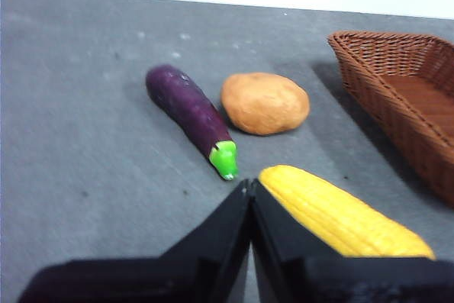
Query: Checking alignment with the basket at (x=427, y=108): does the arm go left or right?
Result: Easy: right.
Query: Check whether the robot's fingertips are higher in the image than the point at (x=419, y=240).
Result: Yes.
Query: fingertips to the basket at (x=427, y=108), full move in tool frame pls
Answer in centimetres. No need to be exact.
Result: Move the gripper 23cm to the right, 7cm down and 31cm forward.
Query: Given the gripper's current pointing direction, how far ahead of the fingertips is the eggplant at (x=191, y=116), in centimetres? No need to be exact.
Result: 18cm more.
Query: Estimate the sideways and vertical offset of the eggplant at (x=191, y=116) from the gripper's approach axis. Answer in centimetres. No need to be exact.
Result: You'd move 5cm to the left and 4cm down.
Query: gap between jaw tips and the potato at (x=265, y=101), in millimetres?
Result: The potato at (x=265, y=101) is 199mm away.
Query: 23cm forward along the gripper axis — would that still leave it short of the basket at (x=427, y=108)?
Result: Yes
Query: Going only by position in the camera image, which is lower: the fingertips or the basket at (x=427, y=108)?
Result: The fingertips are lower in the camera image.
